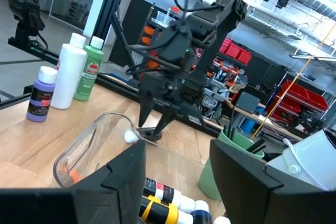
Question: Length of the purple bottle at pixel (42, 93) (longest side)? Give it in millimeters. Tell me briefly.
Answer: Best guess, 101 mm.

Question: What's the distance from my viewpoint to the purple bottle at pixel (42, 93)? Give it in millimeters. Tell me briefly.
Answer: Roughly 349 mm.

